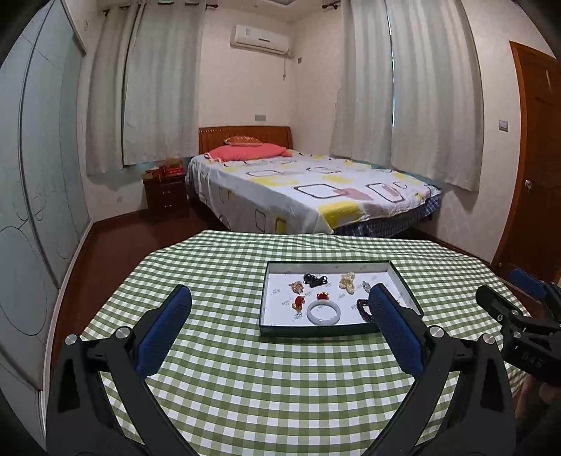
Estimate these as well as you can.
distance from camera to the spot at pixel <306, 330>? Somewhere near 34.7cm.
What depth does the camera see the spot at pixel <108, 294> at? Estimated at 103.2cm.
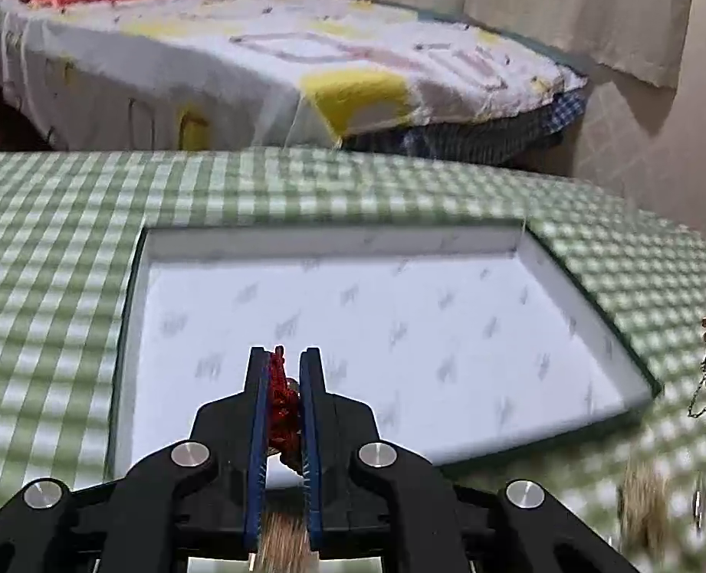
distance from camera to the spot at pixel <595, 67>? Somewhere near 148.3cm.
What depth does the camera see the spot at pixel <172, 335> at? Estimated at 28.5cm.
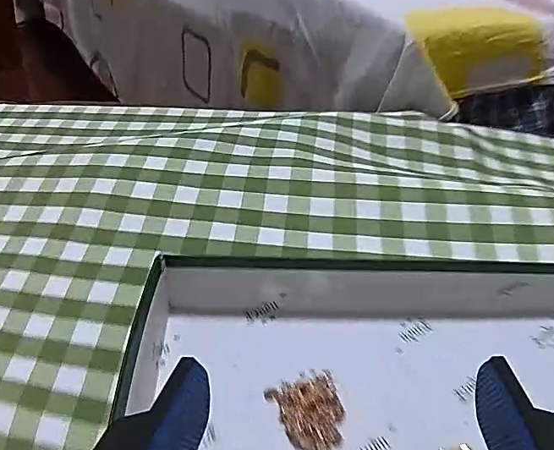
distance from camera to the spot at pixel <534, 336>? Somewhere near 24.6cm.
What depth does the camera see the spot at pixel <260, 46> at? Estimated at 62.9cm.
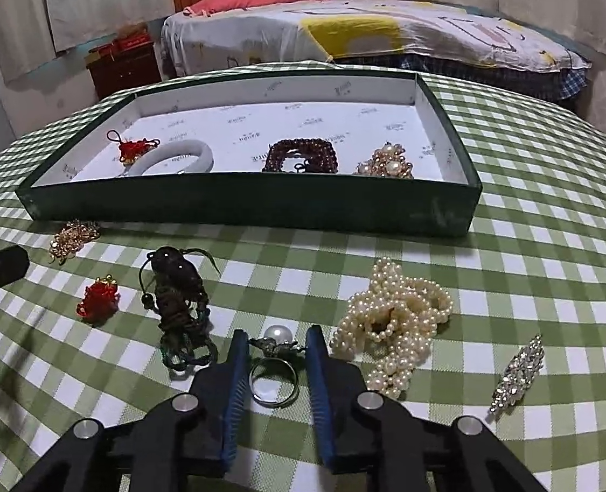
distance from camera to the spot at pixel <29, 421>? Somewhere near 9.8cm.
What depth does the camera see the spot at pixel <118, 88> at? Estimated at 174.7cm.
